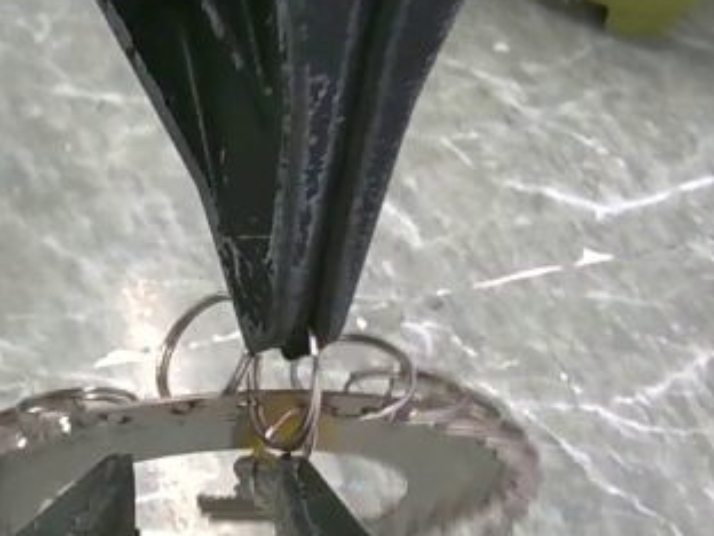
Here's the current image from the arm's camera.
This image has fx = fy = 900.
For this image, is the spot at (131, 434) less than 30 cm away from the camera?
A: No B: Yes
B: Yes
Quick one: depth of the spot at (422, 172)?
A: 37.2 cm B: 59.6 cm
B: 59.6 cm
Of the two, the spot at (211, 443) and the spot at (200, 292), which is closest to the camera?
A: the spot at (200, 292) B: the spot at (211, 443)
B: the spot at (211, 443)
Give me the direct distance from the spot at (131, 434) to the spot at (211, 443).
1.5 cm
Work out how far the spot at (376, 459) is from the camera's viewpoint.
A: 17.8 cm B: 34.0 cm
A: 17.8 cm
